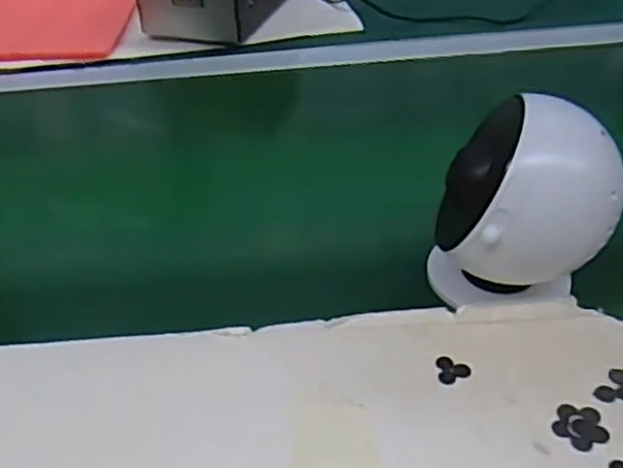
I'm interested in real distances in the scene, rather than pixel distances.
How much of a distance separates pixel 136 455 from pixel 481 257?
0.215 m

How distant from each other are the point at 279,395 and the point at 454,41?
0.520 metres

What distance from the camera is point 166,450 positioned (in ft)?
1.175

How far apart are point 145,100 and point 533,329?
1.046 meters

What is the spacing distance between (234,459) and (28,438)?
0.374 feet

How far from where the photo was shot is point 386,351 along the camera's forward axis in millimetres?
410

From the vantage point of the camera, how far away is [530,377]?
40.0cm

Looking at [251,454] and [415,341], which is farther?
[415,341]

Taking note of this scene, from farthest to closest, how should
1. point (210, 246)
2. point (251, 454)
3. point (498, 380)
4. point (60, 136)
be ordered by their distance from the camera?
point (210, 246) > point (60, 136) > point (498, 380) > point (251, 454)

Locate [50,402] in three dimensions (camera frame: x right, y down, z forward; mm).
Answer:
(-146, 95, 376)

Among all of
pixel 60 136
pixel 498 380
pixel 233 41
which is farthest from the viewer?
pixel 60 136

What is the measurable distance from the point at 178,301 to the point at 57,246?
291mm

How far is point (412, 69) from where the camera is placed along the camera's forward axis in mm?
1302

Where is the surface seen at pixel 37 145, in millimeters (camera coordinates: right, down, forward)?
(-523, -169, 1285)

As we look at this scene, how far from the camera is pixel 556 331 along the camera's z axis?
425 mm

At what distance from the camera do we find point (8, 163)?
127.9 cm

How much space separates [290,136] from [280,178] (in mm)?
90

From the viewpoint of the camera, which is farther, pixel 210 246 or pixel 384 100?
pixel 210 246

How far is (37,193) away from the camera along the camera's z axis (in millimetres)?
1340

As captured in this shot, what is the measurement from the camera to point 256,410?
37.2 centimetres

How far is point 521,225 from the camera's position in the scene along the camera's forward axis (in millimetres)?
387

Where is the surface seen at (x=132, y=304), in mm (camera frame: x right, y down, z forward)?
(-399, 157, 1513)

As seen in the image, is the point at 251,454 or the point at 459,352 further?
the point at 459,352
